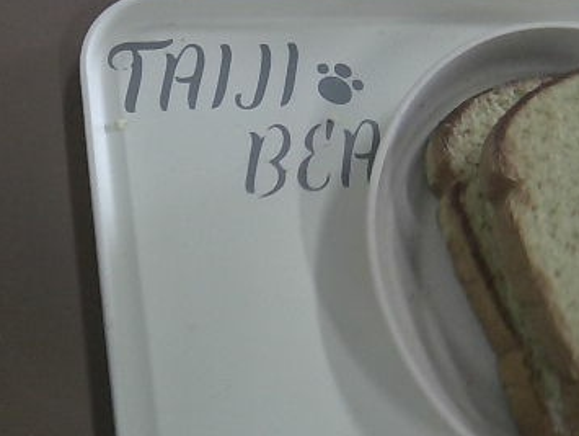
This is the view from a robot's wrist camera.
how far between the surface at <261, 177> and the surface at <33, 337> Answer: 10.6 centimeters.
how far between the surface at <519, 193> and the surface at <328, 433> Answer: 10.9 centimeters.
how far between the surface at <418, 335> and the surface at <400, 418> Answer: 3.2 centimeters.
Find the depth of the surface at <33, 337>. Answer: 26.3 centimeters.
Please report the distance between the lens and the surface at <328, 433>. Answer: 28.3 centimeters.
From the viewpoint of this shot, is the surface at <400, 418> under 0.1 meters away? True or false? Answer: False.
